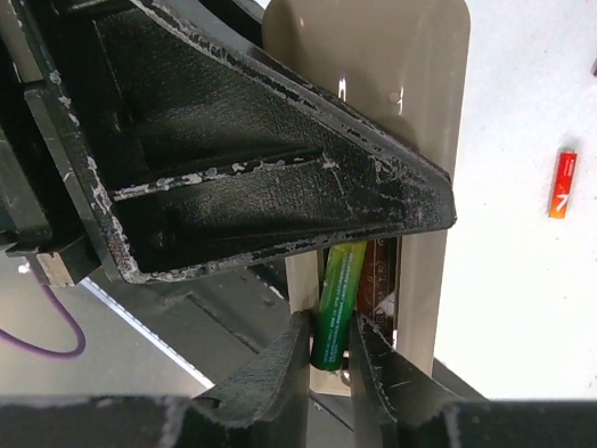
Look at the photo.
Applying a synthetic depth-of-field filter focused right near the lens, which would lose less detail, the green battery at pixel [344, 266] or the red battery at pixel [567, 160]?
the green battery
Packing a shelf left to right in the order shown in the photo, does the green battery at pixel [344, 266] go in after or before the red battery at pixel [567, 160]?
before
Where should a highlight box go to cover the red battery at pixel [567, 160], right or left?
right
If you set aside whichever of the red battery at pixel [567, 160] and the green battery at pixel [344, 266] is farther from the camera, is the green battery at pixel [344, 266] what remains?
yes
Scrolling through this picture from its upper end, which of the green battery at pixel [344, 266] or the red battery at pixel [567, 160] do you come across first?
the red battery
